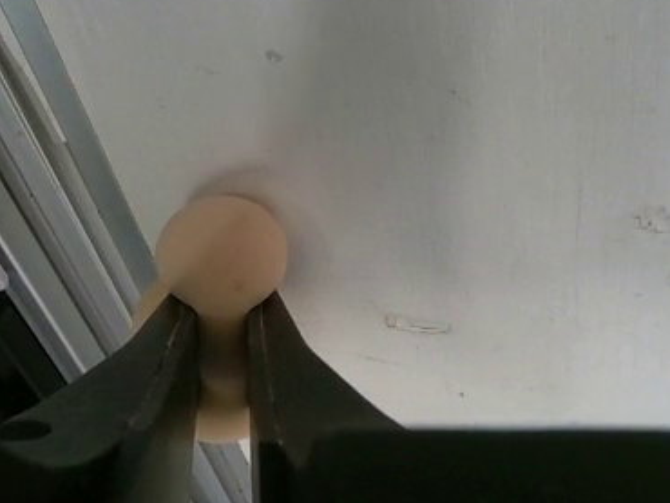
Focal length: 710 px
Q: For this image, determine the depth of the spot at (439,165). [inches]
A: 4.8
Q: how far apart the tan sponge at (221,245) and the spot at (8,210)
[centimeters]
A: 6.6
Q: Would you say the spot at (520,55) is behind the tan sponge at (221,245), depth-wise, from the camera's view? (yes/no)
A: No.
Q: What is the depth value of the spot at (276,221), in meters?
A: 0.136
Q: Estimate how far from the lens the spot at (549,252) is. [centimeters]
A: 13.2
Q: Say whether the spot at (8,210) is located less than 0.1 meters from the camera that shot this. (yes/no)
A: No.
